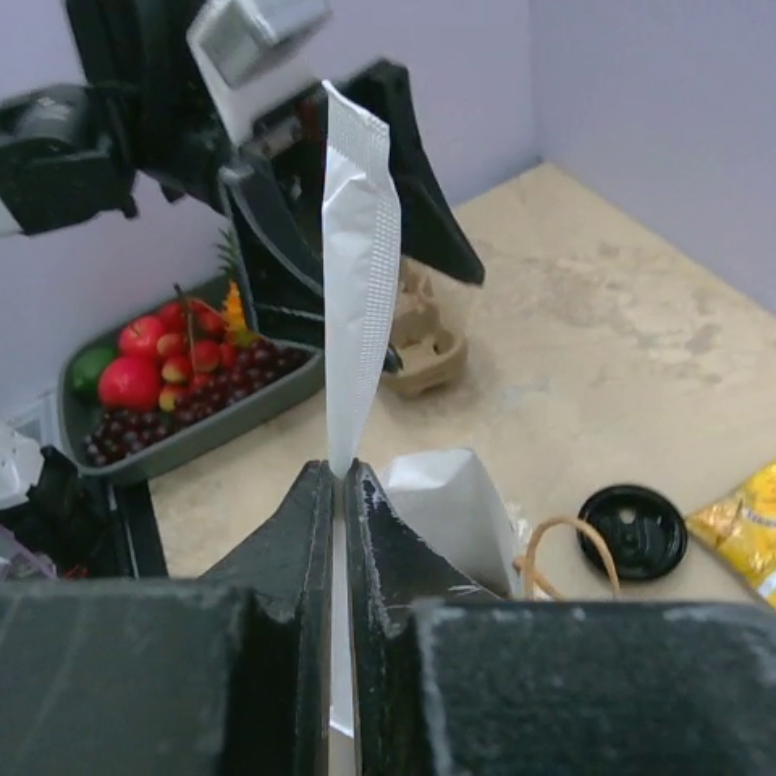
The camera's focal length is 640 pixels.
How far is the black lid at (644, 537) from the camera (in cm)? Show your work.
Physical span ≈ 8.6 cm
Opposite edges: (610, 487), (668, 572)
Apparent span = √((668 − 610)² + (572 − 487)²) = 103 px
Depth = focal length × physical span ÷ apparent span = 640 × 8.6 ÷ 103 = 53.4 cm
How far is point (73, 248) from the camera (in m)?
0.800
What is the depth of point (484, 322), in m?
0.781
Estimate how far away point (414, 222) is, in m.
0.352
